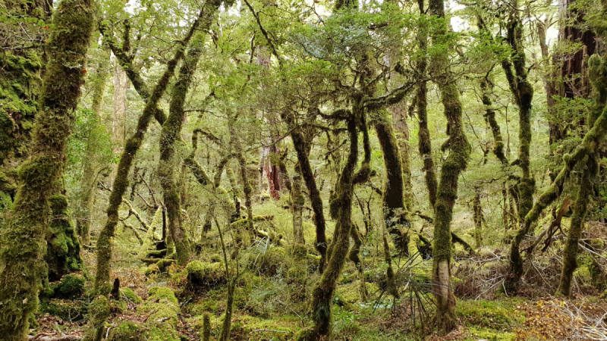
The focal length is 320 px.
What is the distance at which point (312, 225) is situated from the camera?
439 inches

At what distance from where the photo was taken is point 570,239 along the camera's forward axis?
17.9 feet

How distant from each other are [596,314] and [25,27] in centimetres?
976

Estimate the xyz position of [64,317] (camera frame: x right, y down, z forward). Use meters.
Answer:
(-4.03, 2.47, 5.34)

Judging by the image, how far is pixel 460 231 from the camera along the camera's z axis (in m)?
14.4

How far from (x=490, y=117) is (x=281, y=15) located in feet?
21.8

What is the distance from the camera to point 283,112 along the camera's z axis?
5648mm

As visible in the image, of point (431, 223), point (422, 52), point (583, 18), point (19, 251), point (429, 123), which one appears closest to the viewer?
point (19, 251)

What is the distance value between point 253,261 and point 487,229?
7.26 meters

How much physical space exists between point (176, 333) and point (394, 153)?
6648mm

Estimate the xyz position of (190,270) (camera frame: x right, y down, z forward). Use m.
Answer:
(-2.88, 2.53, 8.05)

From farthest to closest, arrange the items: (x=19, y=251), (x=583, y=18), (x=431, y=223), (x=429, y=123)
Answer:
(x=429, y=123), (x=431, y=223), (x=583, y=18), (x=19, y=251)

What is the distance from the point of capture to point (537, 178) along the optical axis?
11977mm

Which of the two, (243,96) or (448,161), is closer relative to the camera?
(448,161)

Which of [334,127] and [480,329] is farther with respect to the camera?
[334,127]

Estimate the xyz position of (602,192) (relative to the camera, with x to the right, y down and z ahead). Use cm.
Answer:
(520, 38, 552)

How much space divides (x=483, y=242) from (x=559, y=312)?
6.11 m

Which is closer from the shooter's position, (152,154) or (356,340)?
(356,340)

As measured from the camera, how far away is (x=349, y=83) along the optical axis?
5.95 m

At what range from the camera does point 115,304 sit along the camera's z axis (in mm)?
5543

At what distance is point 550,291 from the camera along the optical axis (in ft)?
21.7

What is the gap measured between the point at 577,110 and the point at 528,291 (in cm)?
412

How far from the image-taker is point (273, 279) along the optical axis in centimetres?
762
